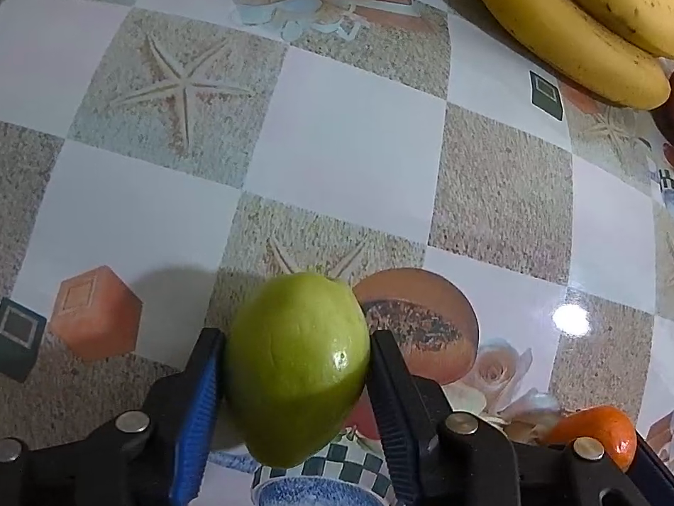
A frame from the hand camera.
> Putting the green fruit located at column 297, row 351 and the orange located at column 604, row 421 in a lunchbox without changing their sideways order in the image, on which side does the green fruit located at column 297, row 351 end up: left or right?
Left
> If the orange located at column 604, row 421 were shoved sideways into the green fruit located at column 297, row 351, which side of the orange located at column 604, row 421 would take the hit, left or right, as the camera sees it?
Left
